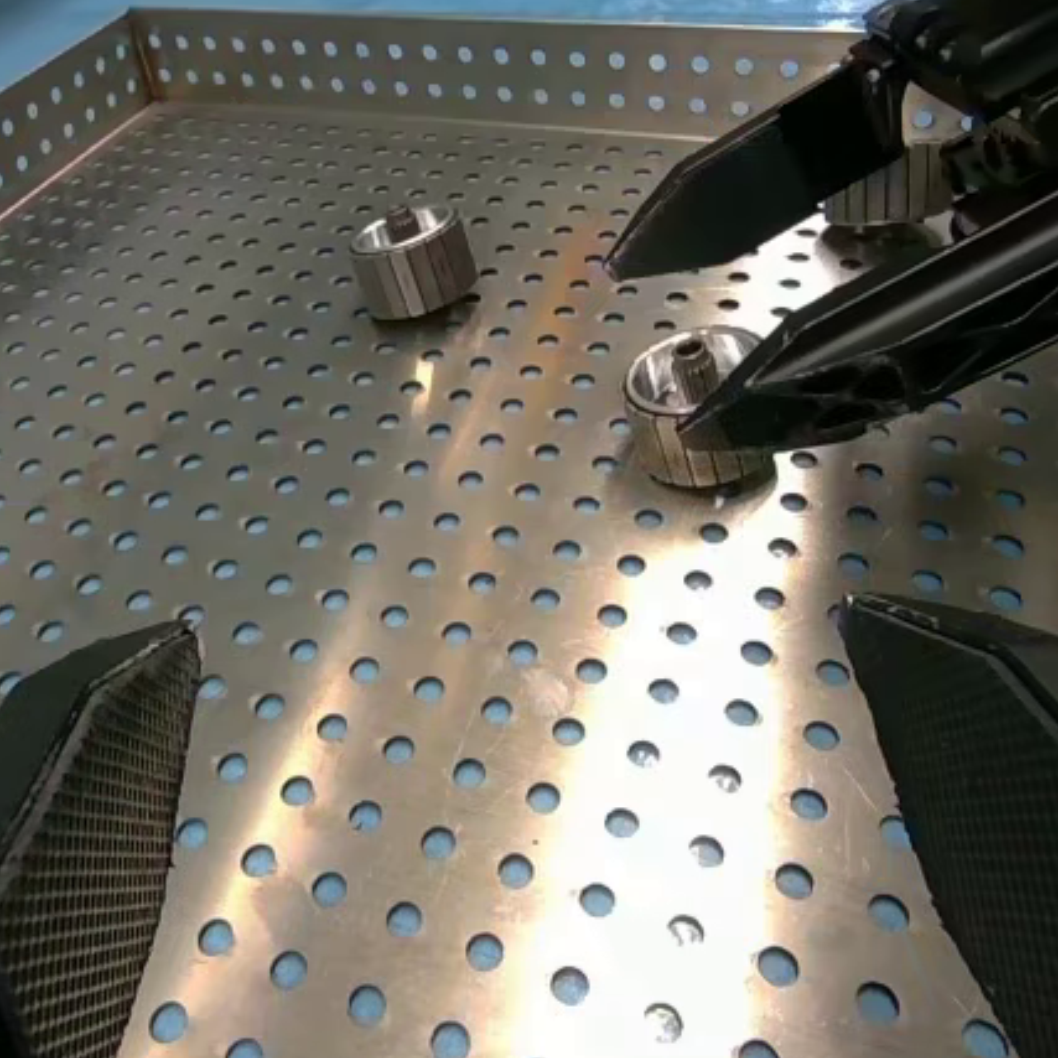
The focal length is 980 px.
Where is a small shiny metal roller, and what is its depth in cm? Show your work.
Pixel: (412, 253)
Endpoints: (357, 278), (467, 241)
Apparent size = √((467 - 357)² + (278 - 241)²) = 116 px
Real size ≈ 3.4 cm
Depth = focal length × real size / apparent size = 980 × 3.4 / 116 = 28.7 cm
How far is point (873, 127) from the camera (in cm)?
23.3
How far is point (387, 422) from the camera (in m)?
0.257
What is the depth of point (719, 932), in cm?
15.6
